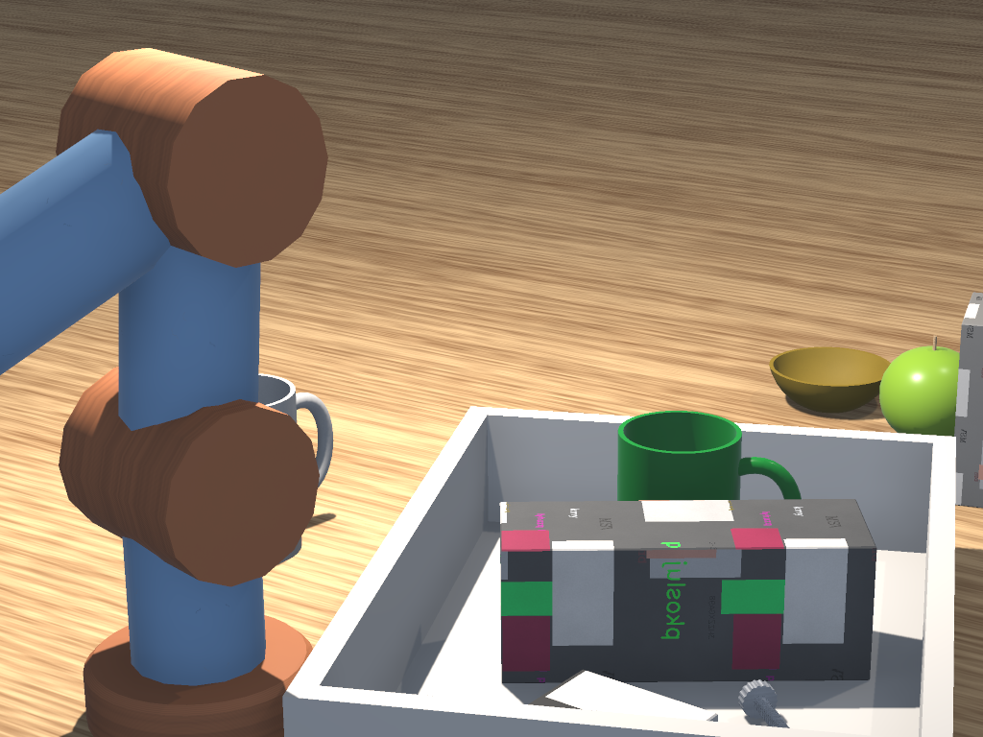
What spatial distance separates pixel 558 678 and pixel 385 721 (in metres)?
0.191

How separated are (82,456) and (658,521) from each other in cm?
30.9

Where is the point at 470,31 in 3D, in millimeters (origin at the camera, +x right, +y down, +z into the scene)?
(-30, -494, 3106)

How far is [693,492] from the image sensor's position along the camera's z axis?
47.12 inches

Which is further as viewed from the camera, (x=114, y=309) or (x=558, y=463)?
(x=114, y=309)

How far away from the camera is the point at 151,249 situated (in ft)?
3.256

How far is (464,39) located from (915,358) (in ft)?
5.500

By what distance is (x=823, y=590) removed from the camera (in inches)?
44.05

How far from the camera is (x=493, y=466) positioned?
1336 millimetres

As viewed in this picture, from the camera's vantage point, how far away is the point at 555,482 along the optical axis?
133.1cm

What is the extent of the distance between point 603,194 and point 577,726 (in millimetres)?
1272

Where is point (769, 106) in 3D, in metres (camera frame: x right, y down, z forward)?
(0.338, -0.319, 2.579)

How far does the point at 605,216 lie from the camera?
2.084m

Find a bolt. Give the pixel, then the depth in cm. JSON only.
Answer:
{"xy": [760, 702], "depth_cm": 108.6}

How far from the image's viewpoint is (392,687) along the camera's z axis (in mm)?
1121

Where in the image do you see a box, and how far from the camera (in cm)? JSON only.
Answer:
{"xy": [686, 590], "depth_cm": 111.9}

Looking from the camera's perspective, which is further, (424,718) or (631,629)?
(631,629)

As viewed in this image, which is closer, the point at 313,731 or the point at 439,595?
the point at 313,731

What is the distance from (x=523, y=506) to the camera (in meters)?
1.168
